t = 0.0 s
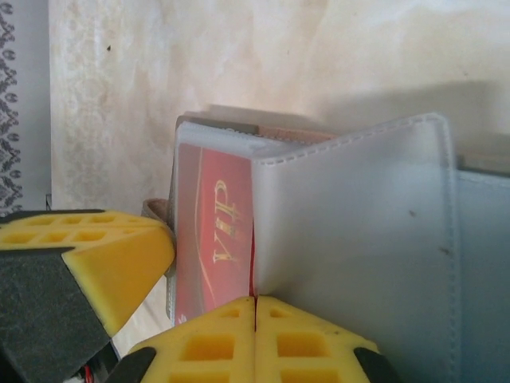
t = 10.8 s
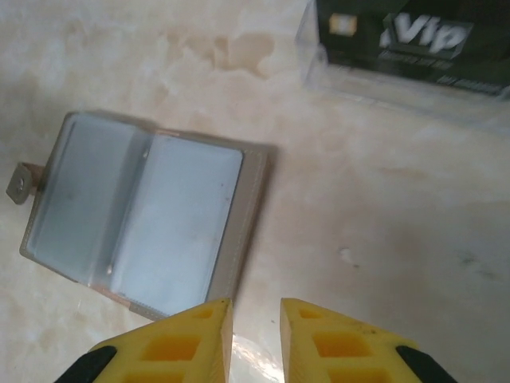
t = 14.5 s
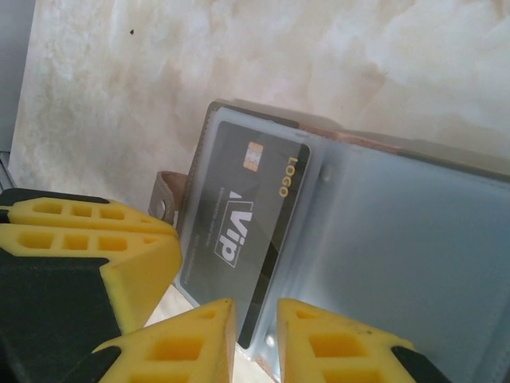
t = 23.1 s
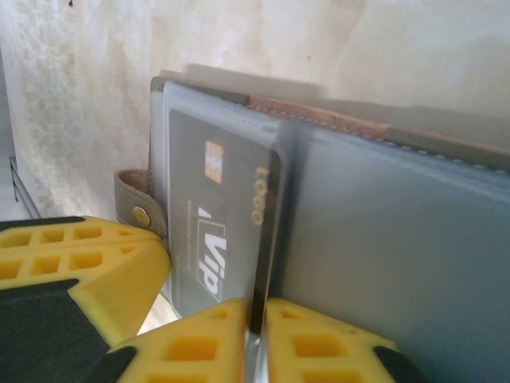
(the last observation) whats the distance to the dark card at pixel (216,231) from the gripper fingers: 2.8 centimetres
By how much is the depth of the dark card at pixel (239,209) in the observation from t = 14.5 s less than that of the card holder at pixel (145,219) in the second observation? 4.3 centimetres
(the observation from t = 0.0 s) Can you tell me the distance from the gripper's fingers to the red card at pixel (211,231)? 3.8 centimetres
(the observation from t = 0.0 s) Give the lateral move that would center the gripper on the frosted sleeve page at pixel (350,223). Right by 2.2 centimetres
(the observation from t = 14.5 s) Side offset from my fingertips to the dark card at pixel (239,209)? Left by 0.7 centimetres
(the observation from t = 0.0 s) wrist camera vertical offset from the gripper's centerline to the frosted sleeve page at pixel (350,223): Up by 3.4 centimetres
